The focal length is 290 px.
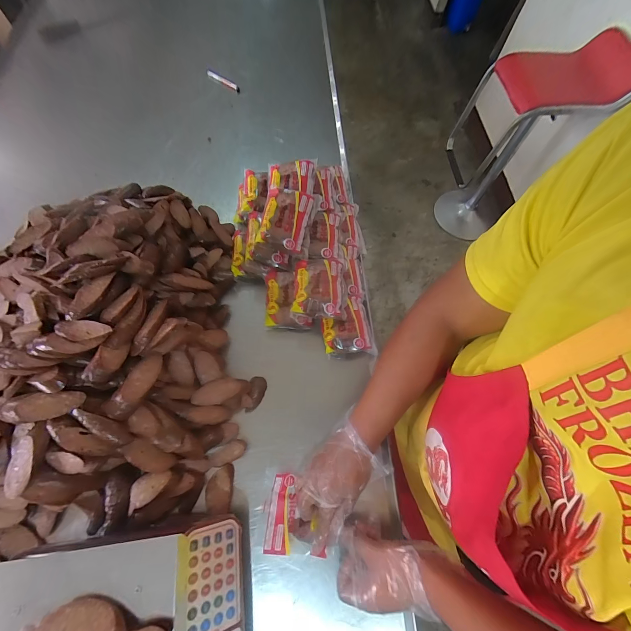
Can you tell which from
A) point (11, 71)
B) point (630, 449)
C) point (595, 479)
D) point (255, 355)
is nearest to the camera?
point (630, 449)

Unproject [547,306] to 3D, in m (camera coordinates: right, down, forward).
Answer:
(0.190, -0.007, 0.236)

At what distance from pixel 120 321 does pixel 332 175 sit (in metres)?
0.581

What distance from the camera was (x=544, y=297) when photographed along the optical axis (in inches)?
9.50

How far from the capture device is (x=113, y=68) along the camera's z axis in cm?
111.8

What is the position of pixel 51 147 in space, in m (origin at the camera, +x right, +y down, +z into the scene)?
(-1.263, -0.803, 1.425)

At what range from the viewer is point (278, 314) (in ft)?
2.032

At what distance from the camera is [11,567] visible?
0.391 meters

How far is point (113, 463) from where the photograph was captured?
19.51 inches

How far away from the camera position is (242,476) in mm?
532

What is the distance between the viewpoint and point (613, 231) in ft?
0.656

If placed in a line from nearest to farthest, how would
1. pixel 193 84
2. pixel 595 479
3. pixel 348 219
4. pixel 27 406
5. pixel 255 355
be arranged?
pixel 595 479 → pixel 27 406 → pixel 255 355 → pixel 348 219 → pixel 193 84

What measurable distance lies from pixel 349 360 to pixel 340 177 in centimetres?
50.6

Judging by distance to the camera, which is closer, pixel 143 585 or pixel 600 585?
pixel 600 585

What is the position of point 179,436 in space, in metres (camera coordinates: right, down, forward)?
(-0.237, 0.211, 0.509)

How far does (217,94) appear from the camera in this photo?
38.86 inches

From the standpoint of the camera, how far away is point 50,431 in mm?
440

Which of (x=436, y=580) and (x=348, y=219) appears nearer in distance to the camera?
(x=436, y=580)

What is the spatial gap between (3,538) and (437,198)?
2.314 metres

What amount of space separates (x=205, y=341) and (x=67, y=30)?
1.262m

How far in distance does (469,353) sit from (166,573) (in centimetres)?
51.6

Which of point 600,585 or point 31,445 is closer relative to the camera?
point 600,585

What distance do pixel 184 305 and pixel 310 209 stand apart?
1.045 ft
